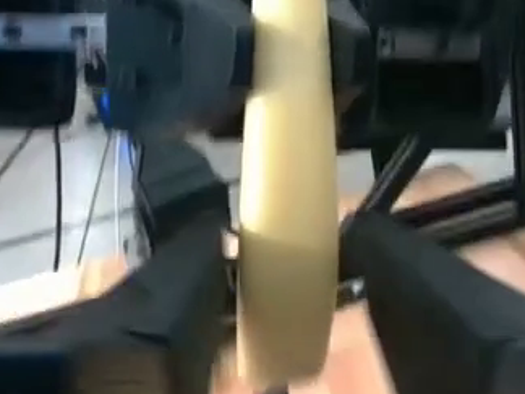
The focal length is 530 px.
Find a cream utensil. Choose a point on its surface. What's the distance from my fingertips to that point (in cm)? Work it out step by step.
Where the fingertips would meet: pixel (293, 232), depth ~ 11.0 cm
Cream utensil: pixel (287, 55), depth ~ 9.8 cm
Ahead = object depth - fingertip depth = 9.8 - 11.0 = -1.2 cm
Right of the fingertips ~ -0.2 cm
Down from the fingertips ~ -3.5 cm
Distance = sqrt(ahead**2 + right**2 + down**2) = sqrt((-1.2)**2 + (-0.2)**2 + (-3.5)**2) = 3.7 cm
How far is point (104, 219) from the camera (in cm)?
272.5
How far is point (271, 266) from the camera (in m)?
0.10
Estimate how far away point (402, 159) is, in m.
0.50
